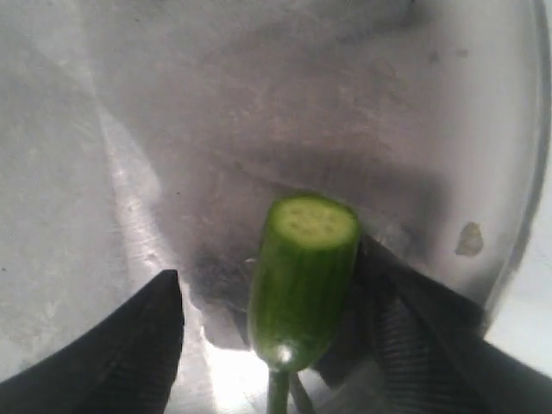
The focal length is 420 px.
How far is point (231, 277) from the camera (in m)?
0.13
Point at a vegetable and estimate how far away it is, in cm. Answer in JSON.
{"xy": [304, 275], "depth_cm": 10.0}
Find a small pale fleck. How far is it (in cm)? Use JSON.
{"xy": [470, 239], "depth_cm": 11.4}
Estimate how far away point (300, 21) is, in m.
0.12
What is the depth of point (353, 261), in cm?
10.6
